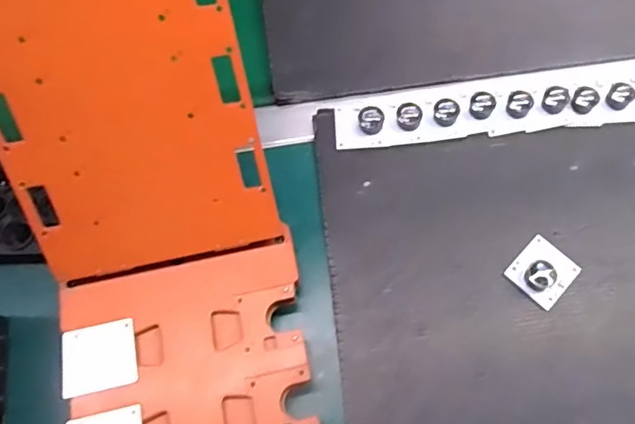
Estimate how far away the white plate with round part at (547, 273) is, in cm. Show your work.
Endpoints: (518, 254), (565, 292)
Physical size ≈ 4.8 cm
Size in the image = √((565 - 518)² + (292 - 254)²) = 60 px
Focal length ≈ 530 px
Distance = focal length · physical size / size in the image = 530 · 4.8 / 60 = 42.4 cm
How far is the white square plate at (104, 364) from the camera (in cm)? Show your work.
Endpoints: (132, 320), (63, 398)
Physical size ≈ 7.2 cm
Size in the image = √((132 - 63)² + (398 - 320)²) = 104 px
Distance = focal length · physical size / size in the image = 530 · 7.2 / 104 = 36.7 cm
